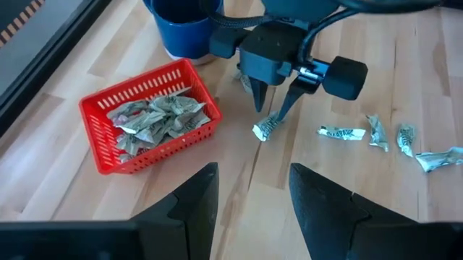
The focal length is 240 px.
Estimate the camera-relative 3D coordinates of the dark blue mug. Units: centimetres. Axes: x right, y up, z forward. [-6.5, 14.4, 31.5]
